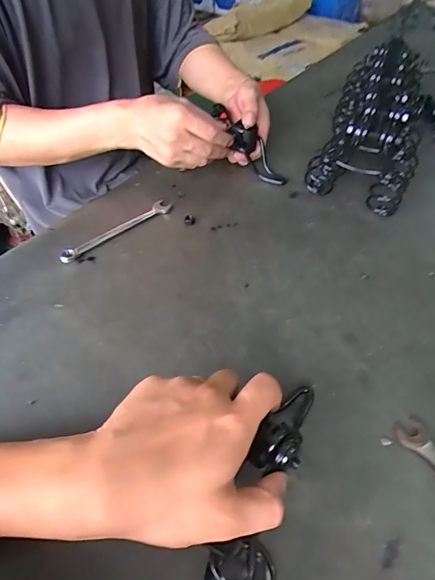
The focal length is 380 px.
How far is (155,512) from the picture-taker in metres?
0.209

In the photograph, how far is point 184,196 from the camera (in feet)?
1.832

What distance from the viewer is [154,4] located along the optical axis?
0.647 meters

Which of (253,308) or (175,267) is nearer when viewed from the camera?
(253,308)

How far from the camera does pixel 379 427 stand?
0.336 meters

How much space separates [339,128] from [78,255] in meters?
0.452

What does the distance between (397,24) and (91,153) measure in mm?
895

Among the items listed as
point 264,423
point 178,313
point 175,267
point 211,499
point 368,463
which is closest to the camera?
point 211,499

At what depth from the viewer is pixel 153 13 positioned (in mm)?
660

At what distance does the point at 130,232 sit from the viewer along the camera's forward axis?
0.511 meters

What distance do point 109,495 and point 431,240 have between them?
0.481m

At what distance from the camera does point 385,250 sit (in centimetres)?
48.7

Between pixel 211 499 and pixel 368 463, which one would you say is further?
pixel 368 463

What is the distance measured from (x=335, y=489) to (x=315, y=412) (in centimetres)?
6.3

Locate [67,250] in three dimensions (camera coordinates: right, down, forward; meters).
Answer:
(-0.188, -0.049, 0.472)

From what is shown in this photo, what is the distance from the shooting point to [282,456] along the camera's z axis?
10.18 inches

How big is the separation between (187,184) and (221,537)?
0.476 metres

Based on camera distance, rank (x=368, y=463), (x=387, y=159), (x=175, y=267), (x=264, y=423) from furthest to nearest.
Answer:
(x=387, y=159)
(x=175, y=267)
(x=368, y=463)
(x=264, y=423)

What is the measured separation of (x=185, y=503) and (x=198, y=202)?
42.3cm

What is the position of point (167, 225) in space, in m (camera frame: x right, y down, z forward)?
(-0.069, -0.090, 0.522)

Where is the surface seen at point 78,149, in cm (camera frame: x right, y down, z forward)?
(-20.8, -21.0, 56.4)

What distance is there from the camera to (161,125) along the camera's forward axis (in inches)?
19.50

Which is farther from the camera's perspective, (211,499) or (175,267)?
(175,267)
